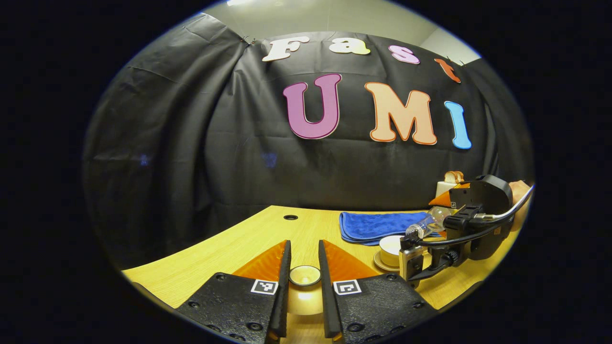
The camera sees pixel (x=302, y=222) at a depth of 50 centimetres.
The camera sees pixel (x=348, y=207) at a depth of 64 centimetres.
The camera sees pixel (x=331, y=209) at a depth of 65 centimetres.
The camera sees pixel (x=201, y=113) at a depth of 50 centimetres.
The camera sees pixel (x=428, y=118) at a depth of 49 centimetres.
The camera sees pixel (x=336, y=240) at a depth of 36 centimetres.
